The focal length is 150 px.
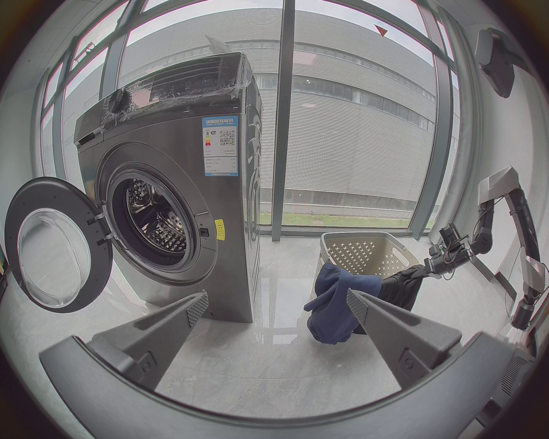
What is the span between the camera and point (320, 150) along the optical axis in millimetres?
970

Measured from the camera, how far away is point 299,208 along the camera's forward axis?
1.177 meters

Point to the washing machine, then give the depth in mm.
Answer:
[171, 189], 293 mm

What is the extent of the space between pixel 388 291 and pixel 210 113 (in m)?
0.670

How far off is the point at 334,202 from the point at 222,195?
3.482 ft

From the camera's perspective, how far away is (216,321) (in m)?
0.545

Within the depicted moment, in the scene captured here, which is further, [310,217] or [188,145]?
[310,217]

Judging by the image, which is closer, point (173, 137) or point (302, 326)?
point (173, 137)

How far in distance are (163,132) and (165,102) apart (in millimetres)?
59

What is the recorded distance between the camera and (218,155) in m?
0.251

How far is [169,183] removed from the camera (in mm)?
285

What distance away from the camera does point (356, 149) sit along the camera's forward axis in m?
0.960

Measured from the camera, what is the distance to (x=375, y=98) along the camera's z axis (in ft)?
2.509

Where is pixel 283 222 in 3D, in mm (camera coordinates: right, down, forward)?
(76, 27, 1231)

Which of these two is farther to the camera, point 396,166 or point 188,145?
point 396,166

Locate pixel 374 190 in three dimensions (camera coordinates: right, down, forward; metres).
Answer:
(0.854, -0.246, 1.111)

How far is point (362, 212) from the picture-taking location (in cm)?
120.6

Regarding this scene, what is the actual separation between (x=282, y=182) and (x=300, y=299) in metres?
0.680
